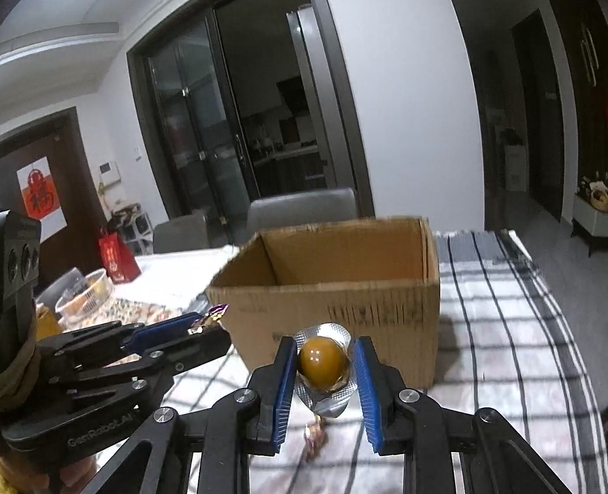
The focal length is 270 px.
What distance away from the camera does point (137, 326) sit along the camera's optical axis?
154 mm

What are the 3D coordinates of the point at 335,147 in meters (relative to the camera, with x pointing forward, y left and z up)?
(1.494, -0.175, 0.575)

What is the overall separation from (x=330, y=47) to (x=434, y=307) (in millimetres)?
1354

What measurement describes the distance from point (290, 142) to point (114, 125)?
2527 millimetres

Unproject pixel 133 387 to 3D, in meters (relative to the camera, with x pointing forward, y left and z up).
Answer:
(0.085, 0.072, -0.055)

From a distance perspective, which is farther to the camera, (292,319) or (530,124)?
(530,124)

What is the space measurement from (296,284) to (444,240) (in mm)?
351

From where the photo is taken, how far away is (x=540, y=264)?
133.8 cm

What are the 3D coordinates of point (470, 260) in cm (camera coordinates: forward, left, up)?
(45.1, -31.7, -1.9)

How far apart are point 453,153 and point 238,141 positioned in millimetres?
1228

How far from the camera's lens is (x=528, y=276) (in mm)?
354

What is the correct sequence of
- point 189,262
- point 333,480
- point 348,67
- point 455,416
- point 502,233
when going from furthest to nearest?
point 348,67, point 189,262, point 502,233, point 333,480, point 455,416

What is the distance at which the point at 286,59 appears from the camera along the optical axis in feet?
9.838

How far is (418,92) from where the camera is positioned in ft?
3.403

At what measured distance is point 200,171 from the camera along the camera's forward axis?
183.0 cm

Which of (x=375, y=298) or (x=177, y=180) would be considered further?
(x=177, y=180)

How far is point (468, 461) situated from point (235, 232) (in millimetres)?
2020

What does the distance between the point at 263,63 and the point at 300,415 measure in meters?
3.980

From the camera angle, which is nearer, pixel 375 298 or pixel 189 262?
pixel 375 298

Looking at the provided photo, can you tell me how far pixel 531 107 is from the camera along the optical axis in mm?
1896

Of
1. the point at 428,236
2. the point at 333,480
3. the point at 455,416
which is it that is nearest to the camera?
the point at 455,416

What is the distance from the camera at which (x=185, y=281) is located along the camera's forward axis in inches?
27.46

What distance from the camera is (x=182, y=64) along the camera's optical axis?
1.465 m
